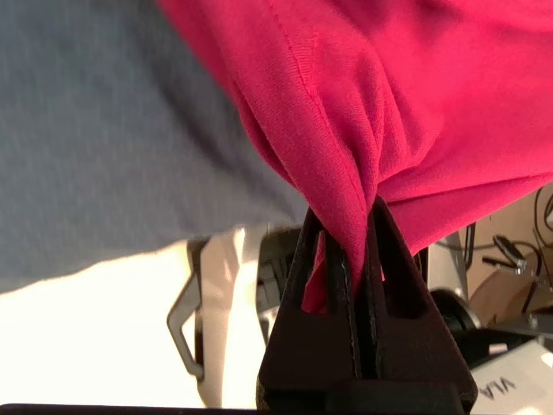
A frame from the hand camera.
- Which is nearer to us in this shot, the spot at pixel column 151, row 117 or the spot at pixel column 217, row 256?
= spot at pixel column 151, row 117
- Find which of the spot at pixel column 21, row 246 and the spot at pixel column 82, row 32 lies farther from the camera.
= spot at pixel column 21, row 246
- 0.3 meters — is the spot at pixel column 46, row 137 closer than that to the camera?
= Yes.
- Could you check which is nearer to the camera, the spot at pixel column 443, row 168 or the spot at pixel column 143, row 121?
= spot at pixel column 143, row 121
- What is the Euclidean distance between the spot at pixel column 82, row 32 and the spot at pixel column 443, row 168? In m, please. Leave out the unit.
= 0.14
